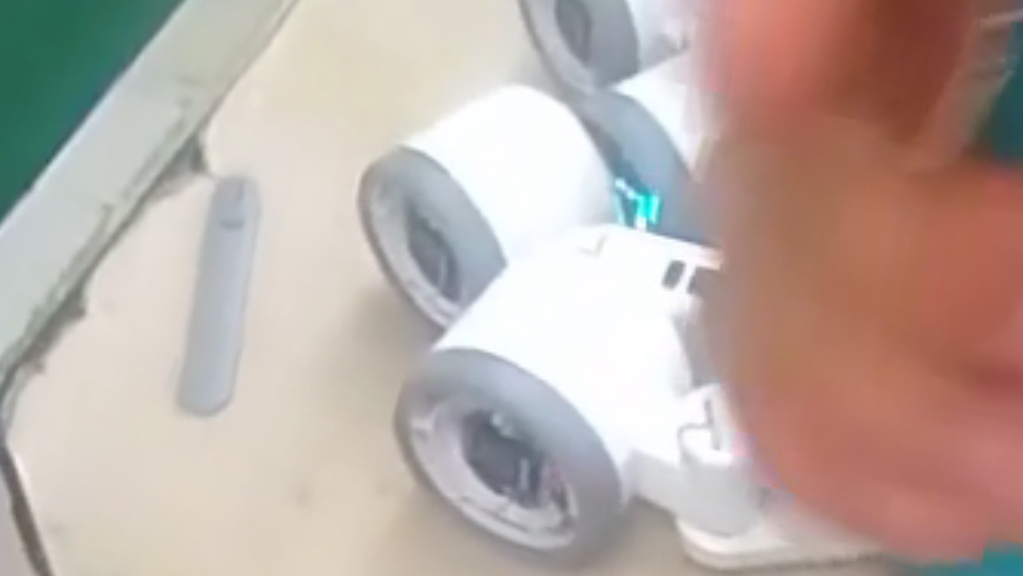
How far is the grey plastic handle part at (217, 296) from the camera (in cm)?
50.6
